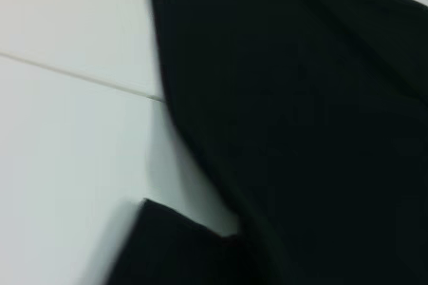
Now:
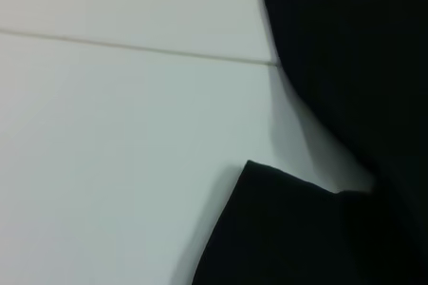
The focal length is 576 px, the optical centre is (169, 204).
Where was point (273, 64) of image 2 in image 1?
[157, 98]
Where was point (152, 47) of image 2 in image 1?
[38, 62]
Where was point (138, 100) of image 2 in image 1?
[16, 112]
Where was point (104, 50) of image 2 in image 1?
out of view
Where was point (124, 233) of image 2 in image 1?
out of view
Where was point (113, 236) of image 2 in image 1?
out of view
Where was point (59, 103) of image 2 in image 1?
out of view
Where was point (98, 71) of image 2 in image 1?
out of view
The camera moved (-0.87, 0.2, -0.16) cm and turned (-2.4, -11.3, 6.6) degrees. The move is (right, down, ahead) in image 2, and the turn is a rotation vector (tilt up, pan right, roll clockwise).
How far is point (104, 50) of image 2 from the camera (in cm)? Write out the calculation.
Match in image 1: out of view, so can't triangulate
Depth ≈ 34.8 cm
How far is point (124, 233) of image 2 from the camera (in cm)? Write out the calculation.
Match in image 1: out of view, so can't triangulate
Depth ≈ 27.5 cm
